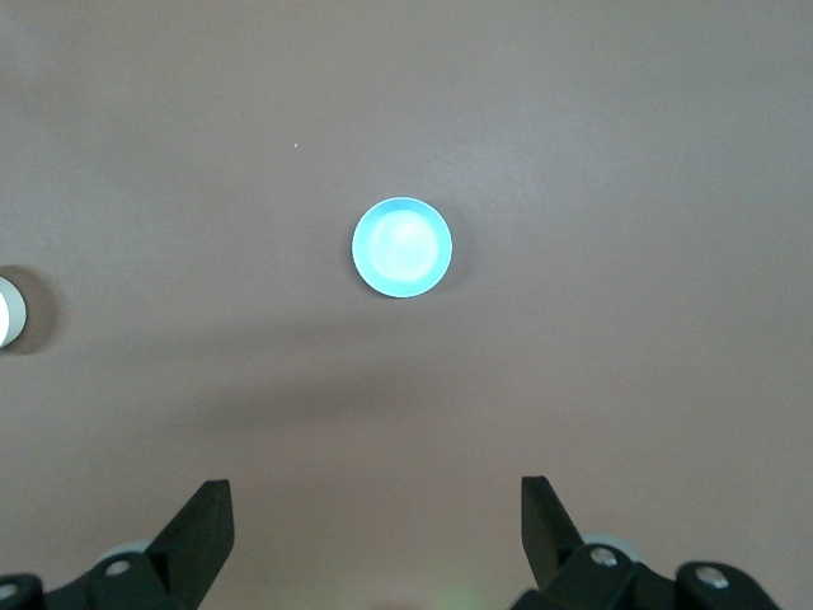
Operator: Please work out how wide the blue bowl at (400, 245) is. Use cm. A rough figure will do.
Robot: That'd be about 13 centimeters.
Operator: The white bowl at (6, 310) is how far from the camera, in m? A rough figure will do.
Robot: I'd estimate 0.60 meters.
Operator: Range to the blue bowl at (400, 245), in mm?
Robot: Around 622 millimeters.
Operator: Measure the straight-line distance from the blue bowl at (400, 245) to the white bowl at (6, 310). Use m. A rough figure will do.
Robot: About 0.49 meters.
